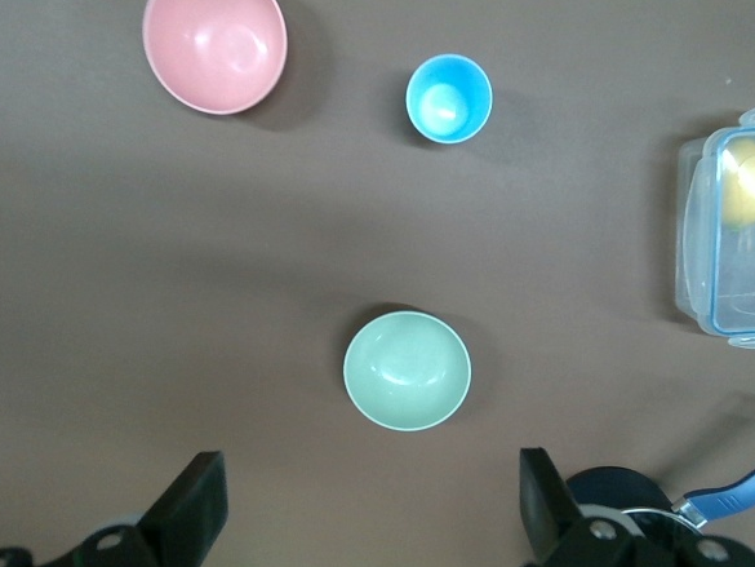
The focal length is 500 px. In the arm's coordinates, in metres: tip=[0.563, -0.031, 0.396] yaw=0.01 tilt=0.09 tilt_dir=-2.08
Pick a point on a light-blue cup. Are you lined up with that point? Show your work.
Light-blue cup: pixel (448, 89)
Where the gripper would land: (409, 258)
Gap right in the picture ≈ 0.043 m
Gap up in the picture ≈ 0.177 m
Picture right, in the arm's axes = (cos(yaw), sin(yaw)) = (cos(0.01), sin(0.01)) = (1.000, 0.010)
Picture up, in the arm's axes = (-sin(yaw), cos(yaw)) = (-0.010, 1.000)
Move = gap right × picture right + gap up × picture up = 0.043 × (1.000, 0.010) + 0.177 × (-0.010, 1.000) = (0.041, 0.177) m
Target = tip + move = (0.563, -0.031) + (0.041, 0.177) = (0.604, 0.146) m
Length of the move = √(0.041² + 0.177²) = 0.182 m
Lined up (within 0.02 m)? 0.182 ≥ 0.02, so no
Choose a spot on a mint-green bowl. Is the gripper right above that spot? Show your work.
Mint-green bowl: pixel (408, 368)
Where the gripper would land: (409, 258)
Gap right in the picture ≈ -0.002 m
Gap up in the picture ≈ -0.128 m
Picture right, in the arm's axes = (cos(yaw), sin(yaw)) = (cos(0.01), sin(0.01)) = (1.000, 0.010)
Picture up, in the arm's axes = (-sin(yaw), cos(yaw)) = (-0.010, 1.000)
Move = gap right × picture right + gap up × picture up = -0.002 × (1.000, 0.010) + (-0.128) × (-0.010, 1.000) = (-0.001, -0.128) m
Target = tip + move = (0.563, -0.031) + (-0.001, -0.128) = (0.562, -0.159) m
Length of the move = √((-0.001)² + (-0.128)²) = 0.128 m
Lined up (within 0.02 m)? 0.128 ≥ 0.02, so no
